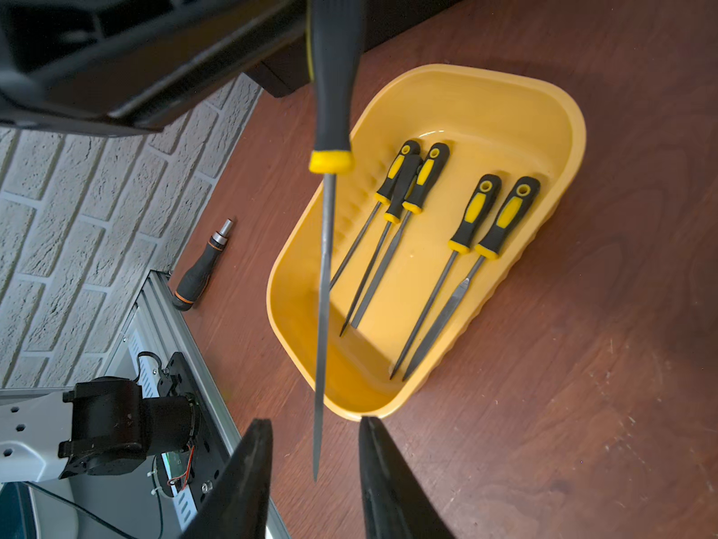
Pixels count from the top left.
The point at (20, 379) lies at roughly 49 centimeters from the camera.
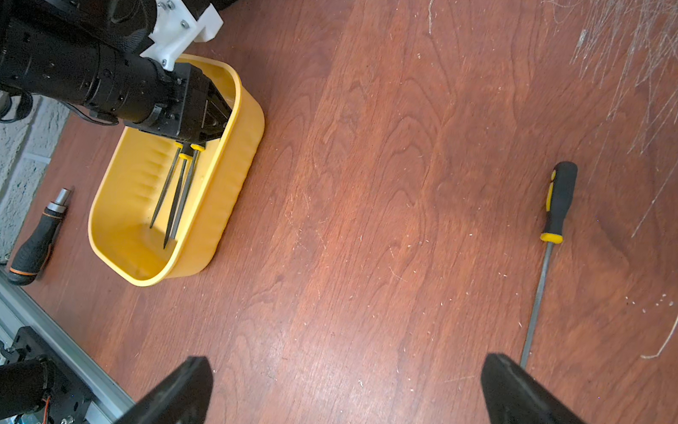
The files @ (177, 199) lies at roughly 39 centimeters from the camera.
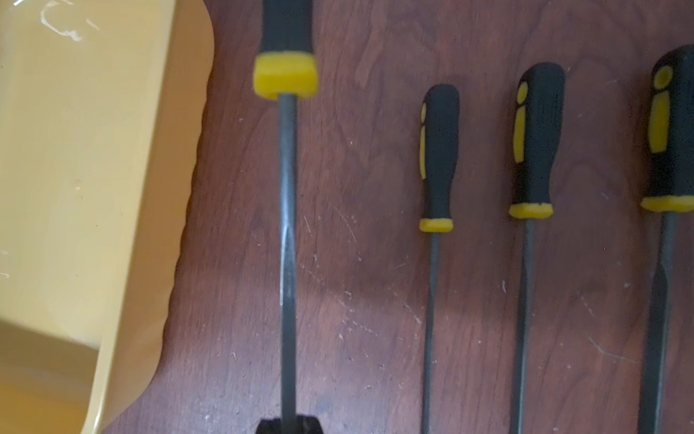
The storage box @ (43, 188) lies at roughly 19 centimeters from the camera.
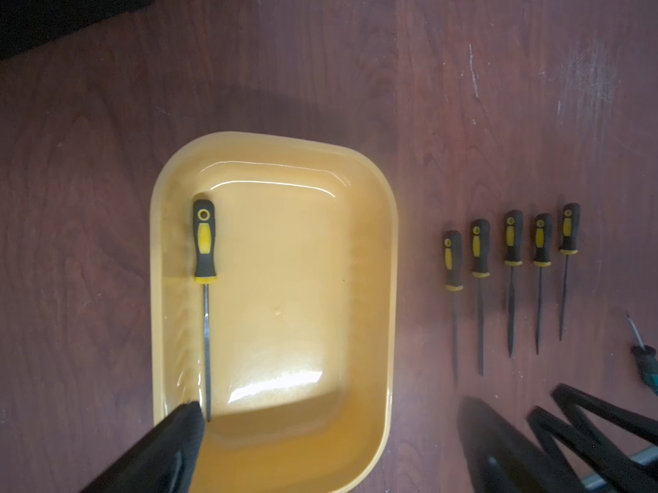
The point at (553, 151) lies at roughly 35 centimeters from the camera.
